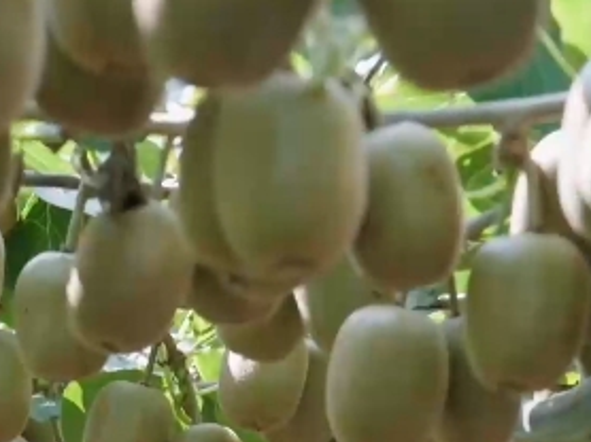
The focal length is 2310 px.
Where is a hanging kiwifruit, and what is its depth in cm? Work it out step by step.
Pixel: (290, 175)
Endpoints: (288, 73), (290, 279)
Span in the image = √((290 − 288)² + (279 − 73)²) = 206 px
Real span ≈ 6.2 cm
Depth = focal length × real span / span in the image = 2310 × 6.2 / 206 = 69.5 cm
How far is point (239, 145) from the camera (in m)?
0.691
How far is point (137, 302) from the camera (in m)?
0.771
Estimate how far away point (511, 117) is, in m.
0.826
